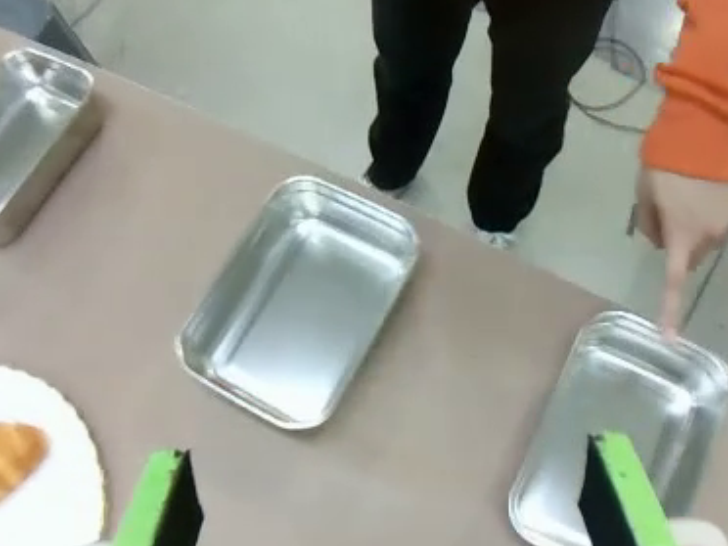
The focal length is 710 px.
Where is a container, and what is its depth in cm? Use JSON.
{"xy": [284, 327], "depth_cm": 56.3}
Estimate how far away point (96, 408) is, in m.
0.54
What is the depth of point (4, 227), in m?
0.58
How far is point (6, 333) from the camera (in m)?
0.57
